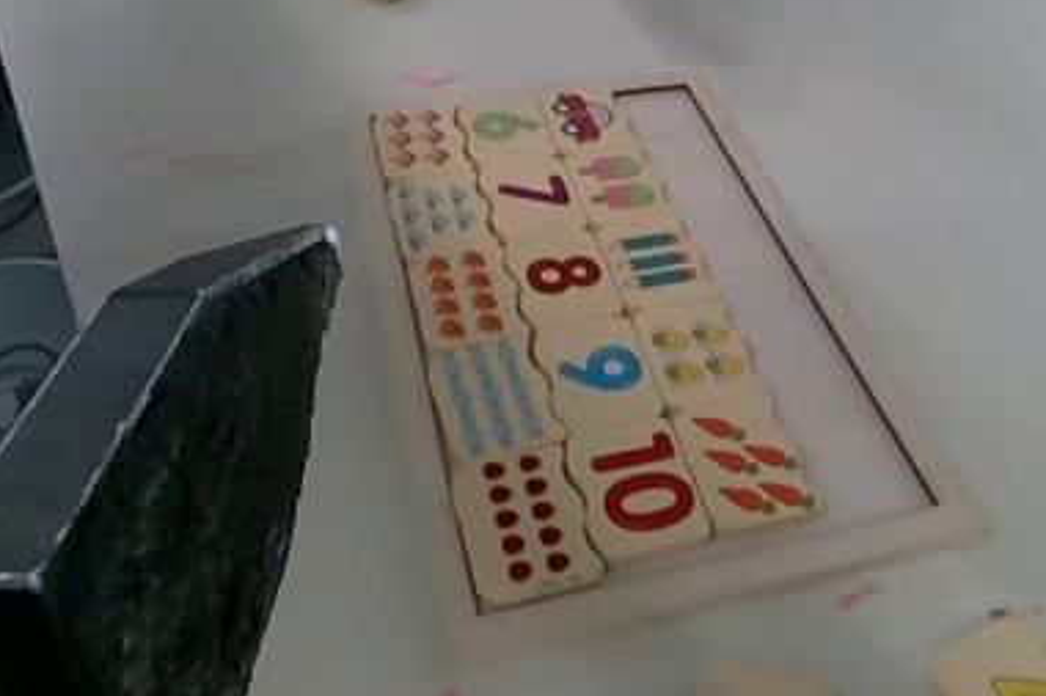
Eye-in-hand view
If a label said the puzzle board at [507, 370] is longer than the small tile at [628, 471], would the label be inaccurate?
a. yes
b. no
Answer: b
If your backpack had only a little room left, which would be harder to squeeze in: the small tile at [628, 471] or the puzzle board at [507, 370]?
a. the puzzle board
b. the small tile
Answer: a
